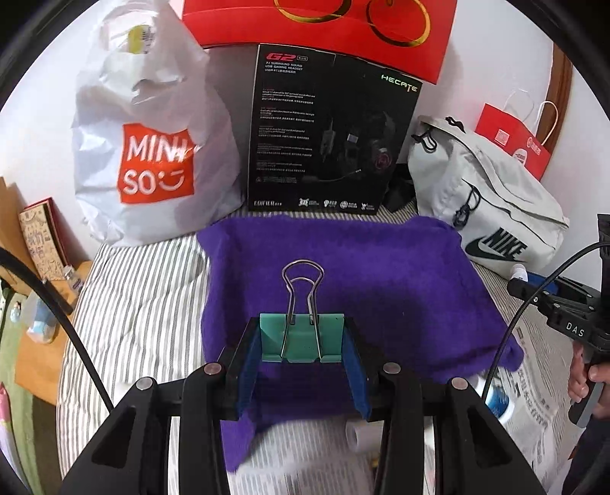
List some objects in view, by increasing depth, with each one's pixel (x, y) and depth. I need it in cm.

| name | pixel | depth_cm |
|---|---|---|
| white paper roll | [362, 436] | 13.5 |
| black headset box | [329, 130] | 25.2 |
| purple towel | [410, 289] | 26.7 |

